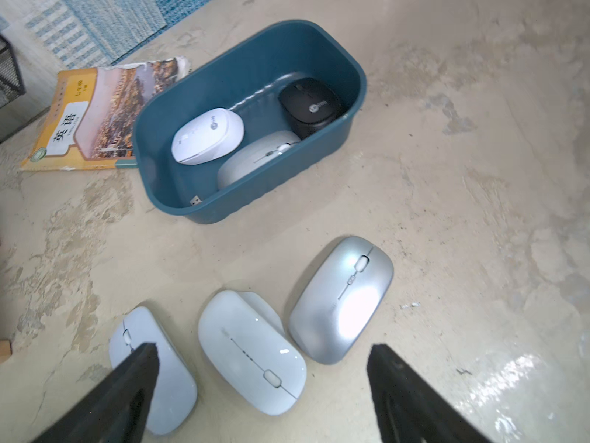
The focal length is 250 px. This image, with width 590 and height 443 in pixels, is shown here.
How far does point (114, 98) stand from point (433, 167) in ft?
1.467

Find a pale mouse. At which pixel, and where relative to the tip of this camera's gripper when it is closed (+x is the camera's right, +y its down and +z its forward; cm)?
[248, 344], offset (-2.8, 4.8, 10.9)

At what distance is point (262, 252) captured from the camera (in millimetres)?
261

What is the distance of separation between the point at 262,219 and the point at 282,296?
0.265 ft

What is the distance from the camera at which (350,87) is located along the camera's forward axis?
0.269m

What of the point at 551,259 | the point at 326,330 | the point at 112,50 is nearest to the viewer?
the point at 326,330

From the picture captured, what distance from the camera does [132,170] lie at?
0.319 m

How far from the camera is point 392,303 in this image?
9.26 inches

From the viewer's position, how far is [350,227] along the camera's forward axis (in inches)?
10.26

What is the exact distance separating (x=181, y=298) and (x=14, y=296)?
237 millimetres

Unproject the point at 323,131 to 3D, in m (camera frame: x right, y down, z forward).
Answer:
(0.025, -0.078, 0.233)

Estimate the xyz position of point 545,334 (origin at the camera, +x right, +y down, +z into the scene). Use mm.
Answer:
(191, 81, 219)

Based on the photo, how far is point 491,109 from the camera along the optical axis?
0.284 metres

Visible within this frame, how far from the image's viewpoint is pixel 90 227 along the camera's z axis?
29.7cm

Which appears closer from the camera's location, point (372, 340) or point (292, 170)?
point (372, 340)

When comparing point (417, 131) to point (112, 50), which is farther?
point (112, 50)

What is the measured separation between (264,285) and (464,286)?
17.7 centimetres

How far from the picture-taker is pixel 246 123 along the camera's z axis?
0.314 meters
